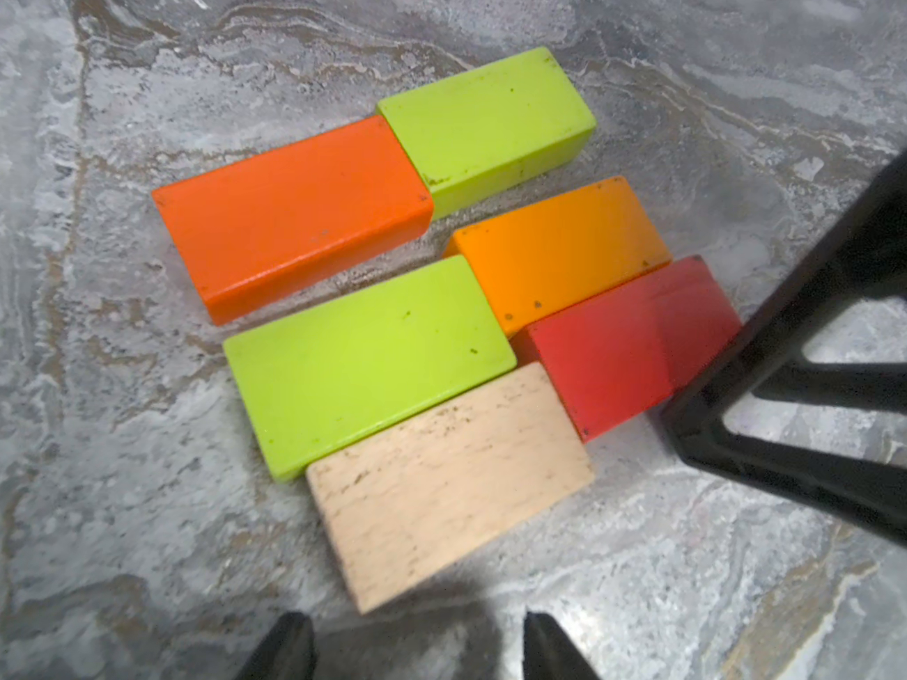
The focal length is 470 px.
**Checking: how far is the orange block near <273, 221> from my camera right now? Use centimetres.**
10.2 cm

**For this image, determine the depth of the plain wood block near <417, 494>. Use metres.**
0.092 m

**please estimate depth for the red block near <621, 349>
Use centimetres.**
11.0 cm

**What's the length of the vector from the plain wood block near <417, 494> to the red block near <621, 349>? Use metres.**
0.058 m

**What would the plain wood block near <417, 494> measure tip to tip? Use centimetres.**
5.5 cm

